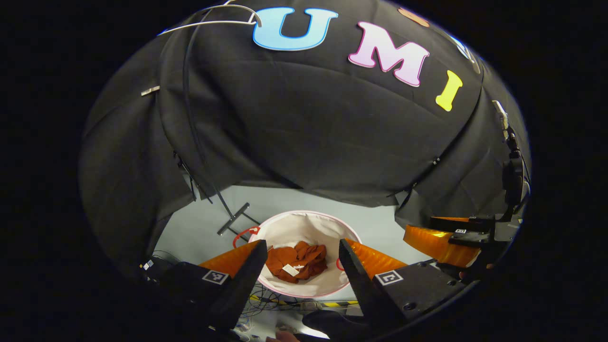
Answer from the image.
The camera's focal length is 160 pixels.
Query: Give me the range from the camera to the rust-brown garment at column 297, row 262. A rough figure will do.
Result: 506 mm.
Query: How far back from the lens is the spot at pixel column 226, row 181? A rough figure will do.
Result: 928 mm.
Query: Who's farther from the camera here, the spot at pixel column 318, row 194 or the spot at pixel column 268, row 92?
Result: The spot at pixel column 318, row 194.
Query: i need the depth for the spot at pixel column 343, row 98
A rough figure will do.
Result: 502 mm.
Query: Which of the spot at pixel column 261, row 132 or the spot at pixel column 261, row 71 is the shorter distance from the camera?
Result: The spot at pixel column 261, row 71.
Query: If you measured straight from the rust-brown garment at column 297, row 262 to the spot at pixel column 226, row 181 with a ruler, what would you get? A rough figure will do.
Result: 736 mm.
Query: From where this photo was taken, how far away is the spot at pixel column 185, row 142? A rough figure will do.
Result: 649 mm.
